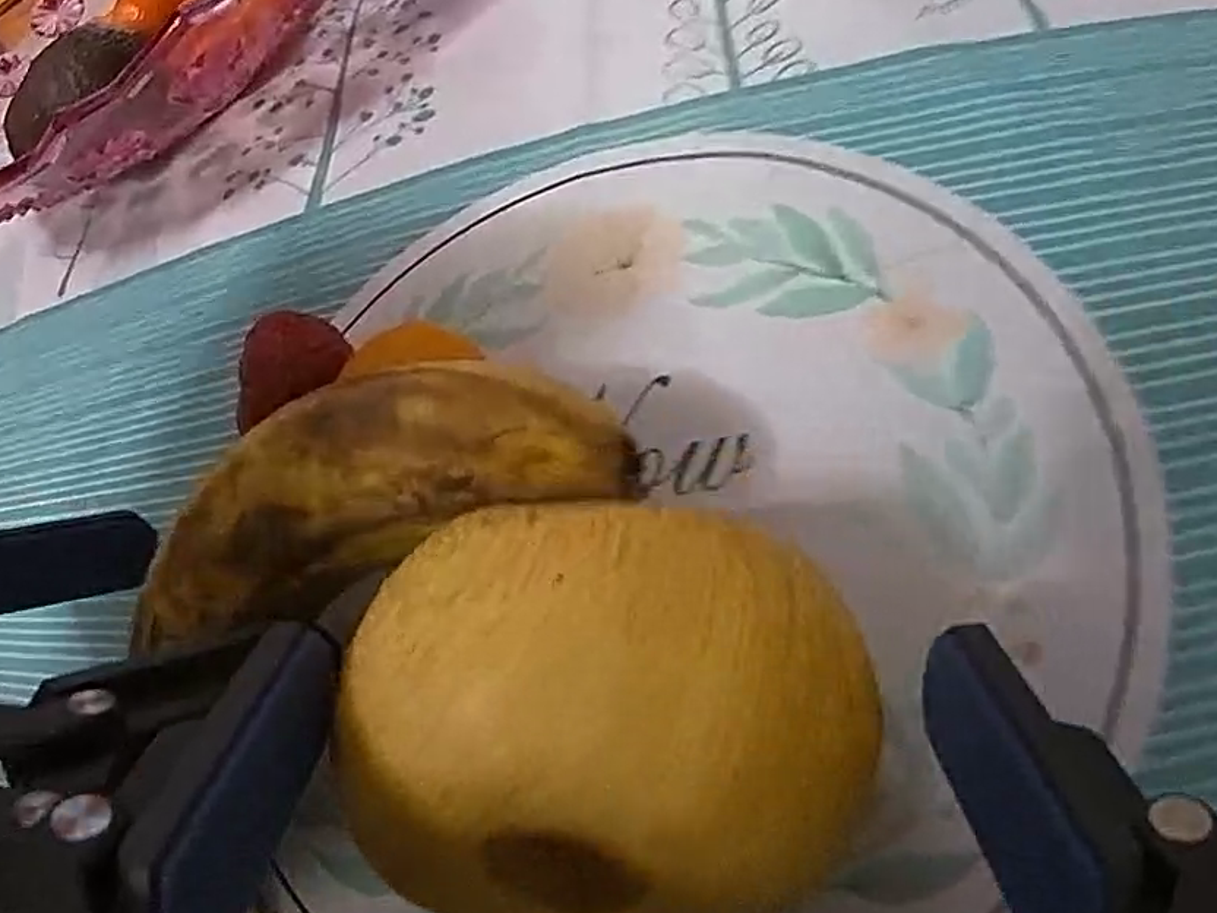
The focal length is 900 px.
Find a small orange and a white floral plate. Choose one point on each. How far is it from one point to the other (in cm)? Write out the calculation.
Small orange: pixel (392, 338), depth ≈ 17.6 cm
White floral plate: pixel (824, 351), depth ≈ 17.2 cm
Difference in the image plane ≈ 8.6 cm
Depth difference = 17.6 - 17.2 = 0.4 cm
Straight-line distance = √(difference in the image plane² + depth difference²) = √(8.6² + 0.4²) = 8.6 cm
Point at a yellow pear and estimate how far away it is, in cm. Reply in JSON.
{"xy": [604, 714], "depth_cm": 9.4}
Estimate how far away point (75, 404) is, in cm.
25.3
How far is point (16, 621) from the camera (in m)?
0.217
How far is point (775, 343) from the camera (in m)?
0.177
